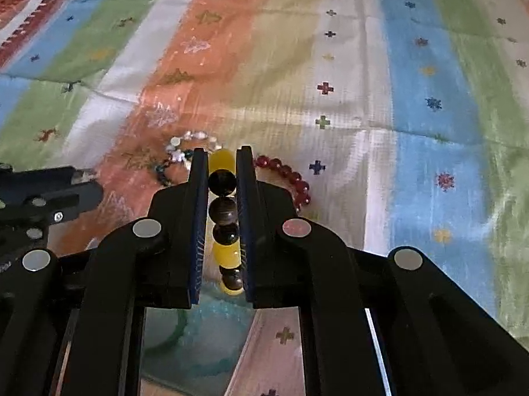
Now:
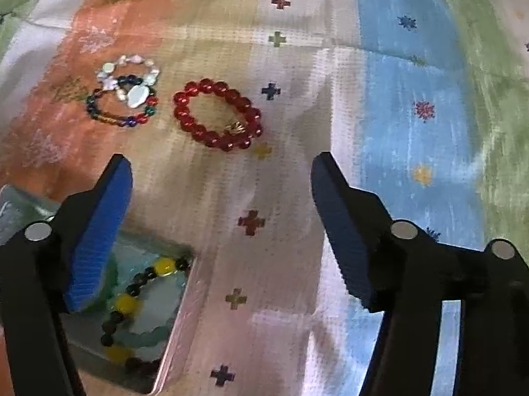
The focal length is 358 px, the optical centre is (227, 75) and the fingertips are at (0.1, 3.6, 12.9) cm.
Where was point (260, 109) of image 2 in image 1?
[308, 182]
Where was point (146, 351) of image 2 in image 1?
[210, 379]
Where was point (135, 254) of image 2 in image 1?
[203, 300]
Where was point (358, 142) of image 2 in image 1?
[389, 210]
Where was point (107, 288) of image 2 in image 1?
[179, 328]
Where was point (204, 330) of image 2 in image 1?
[257, 361]
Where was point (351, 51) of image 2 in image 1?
[385, 132]
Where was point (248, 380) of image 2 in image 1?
out of view
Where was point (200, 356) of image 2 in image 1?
[252, 383]
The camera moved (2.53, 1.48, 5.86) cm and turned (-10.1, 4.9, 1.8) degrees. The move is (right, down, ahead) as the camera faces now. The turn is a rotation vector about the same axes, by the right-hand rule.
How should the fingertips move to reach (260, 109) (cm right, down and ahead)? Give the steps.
Same point in image 1: (308, 182)
Lens distortion: too large to triangulate
Depth by eye: about 29.7 cm
Right of the camera = (x - centre x) * depth / focal length = (260 - 227) * 29.7 / 358 = 2.7 cm
Down from the camera = (y - centre y) * depth / focal length = (109 - 75) * 29.7 / 358 = 2.8 cm
Offset = (right, down, depth) - fingertips = (2.7, 2.8, 29.7) - (0.1, 3.6, 12.9) = (2.6, -0.8, 16.8) cm
Between the fingers? no
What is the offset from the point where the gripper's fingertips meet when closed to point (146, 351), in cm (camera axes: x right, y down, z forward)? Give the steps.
Same point in image 1: (210, 379)
Lens distortion: too large to triangulate
Depth by eye: about 18.0 cm
Right of the camera: about -5.4 cm
Down from the camera: about 18.3 cm
Offset = (right, down, depth) - fingertips = (-5.4, 18.3, 18.0) - (0.1, 3.6, 12.9) = (-5.5, 14.7, 5.1) cm
Between the fingers? no
